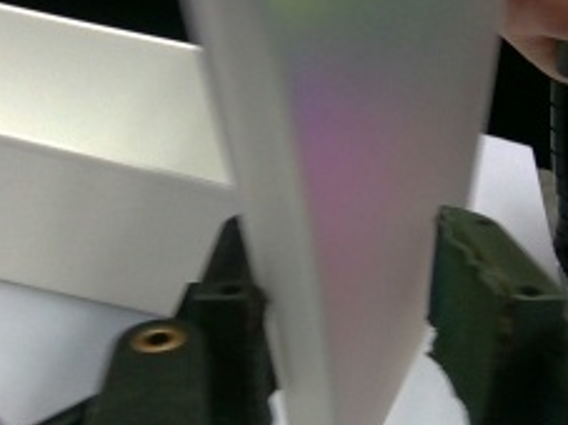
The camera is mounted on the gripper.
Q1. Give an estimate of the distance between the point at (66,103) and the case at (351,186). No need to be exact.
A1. 245 mm

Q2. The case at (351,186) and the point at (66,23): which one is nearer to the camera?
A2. The case at (351,186)

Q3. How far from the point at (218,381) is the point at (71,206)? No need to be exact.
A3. 153 mm

